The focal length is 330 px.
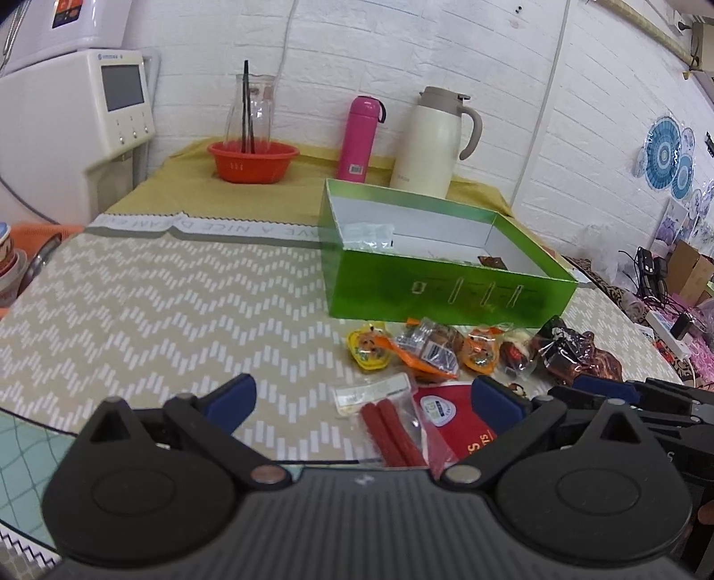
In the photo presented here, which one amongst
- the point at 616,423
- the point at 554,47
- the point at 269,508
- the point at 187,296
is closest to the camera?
the point at 269,508

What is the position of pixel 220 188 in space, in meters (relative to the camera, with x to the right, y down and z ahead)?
(-0.256, -0.188, 0.514)

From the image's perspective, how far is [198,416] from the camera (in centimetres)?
7.8

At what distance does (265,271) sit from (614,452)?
1.077 ft

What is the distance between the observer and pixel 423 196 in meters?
0.459

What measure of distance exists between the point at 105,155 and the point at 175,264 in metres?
0.344

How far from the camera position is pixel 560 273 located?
0.361 meters

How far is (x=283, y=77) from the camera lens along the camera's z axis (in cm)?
59.1

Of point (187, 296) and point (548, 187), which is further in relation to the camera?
point (548, 187)

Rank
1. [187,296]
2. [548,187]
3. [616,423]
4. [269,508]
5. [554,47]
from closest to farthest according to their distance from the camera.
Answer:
[269,508]
[616,423]
[187,296]
[554,47]
[548,187]

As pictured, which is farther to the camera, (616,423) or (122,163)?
(122,163)

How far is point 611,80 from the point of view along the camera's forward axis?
65.1cm

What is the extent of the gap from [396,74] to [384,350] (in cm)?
66.0

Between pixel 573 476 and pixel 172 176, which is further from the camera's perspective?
pixel 172 176

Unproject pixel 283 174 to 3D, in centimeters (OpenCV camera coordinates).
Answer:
(-16.7, -24.0, 60.7)

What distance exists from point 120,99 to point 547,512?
74.1 centimetres

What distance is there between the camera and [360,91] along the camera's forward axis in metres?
0.640

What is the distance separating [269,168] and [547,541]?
618 millimetres

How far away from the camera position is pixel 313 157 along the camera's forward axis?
699mm

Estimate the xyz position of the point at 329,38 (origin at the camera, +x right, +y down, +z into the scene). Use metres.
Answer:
(-0.085, -0.558, 0.555)

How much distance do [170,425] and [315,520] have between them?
2.16 inches

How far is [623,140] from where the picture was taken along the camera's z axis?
774 millimetres

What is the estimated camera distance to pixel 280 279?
327 mm
